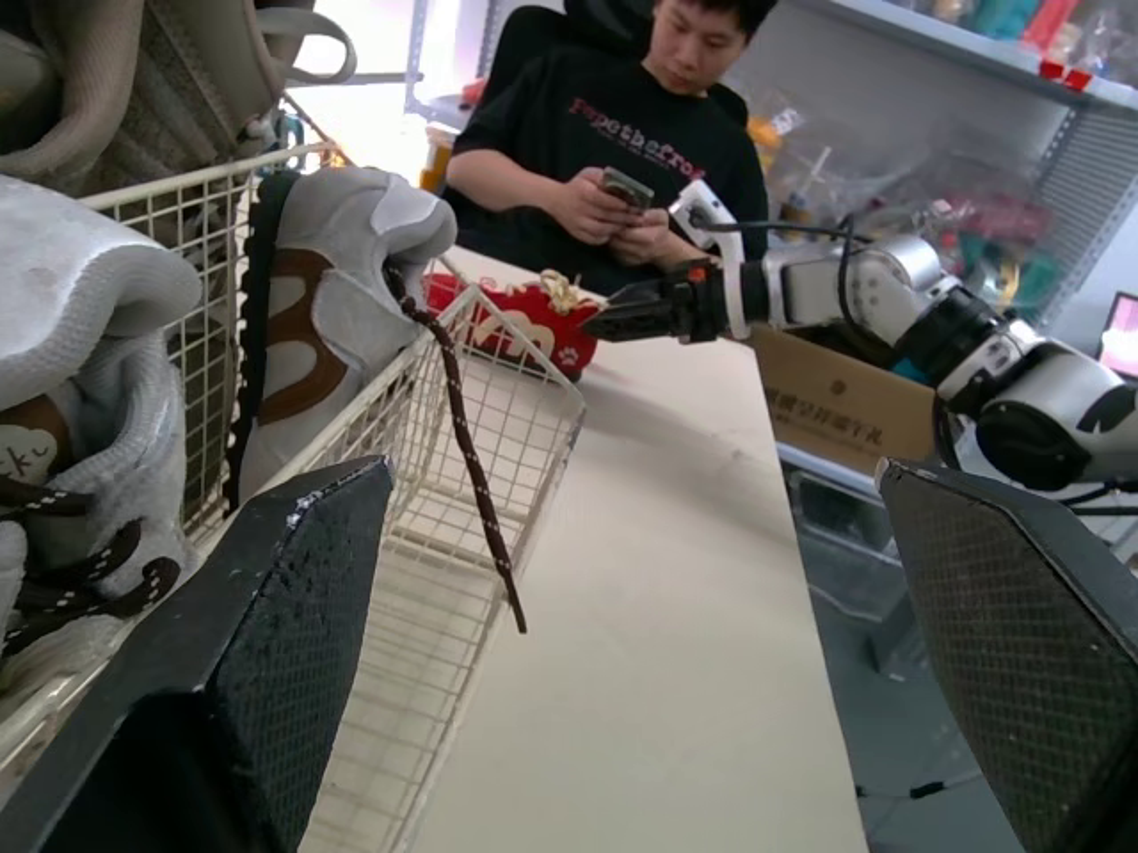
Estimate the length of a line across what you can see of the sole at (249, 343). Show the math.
True size ≈ 12.0 cm
Endpoints: (224, 493), (278, 173)
Size in pixels = √((278 - 224)² + (493 - 173)²) = 325 px
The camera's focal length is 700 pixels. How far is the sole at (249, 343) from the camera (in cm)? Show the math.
Distance from the camera = focal length × true size / size in pixels = 700 × 12.0 / 325 = 25.8 cm
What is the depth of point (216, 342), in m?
0.264
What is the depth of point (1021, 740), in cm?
7.0
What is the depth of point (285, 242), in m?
0.246
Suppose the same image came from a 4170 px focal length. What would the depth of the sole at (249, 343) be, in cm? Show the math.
Distance from the camera = focal length × true size / size in pixels = 4170 × 12.0 / 325 = 154.0 cm
